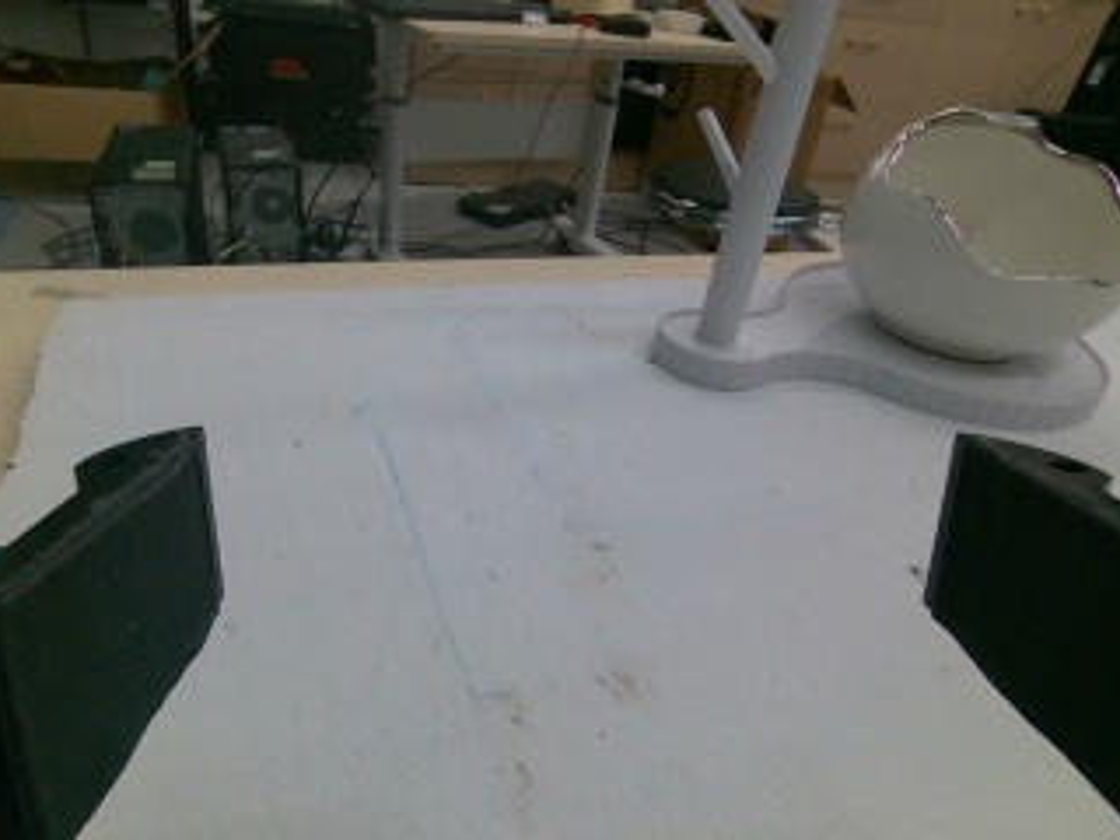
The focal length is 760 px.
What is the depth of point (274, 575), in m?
0.238
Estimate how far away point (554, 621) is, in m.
0.235
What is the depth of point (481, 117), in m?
2.321
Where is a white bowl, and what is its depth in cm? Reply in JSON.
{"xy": [999, 239], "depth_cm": 42.8}
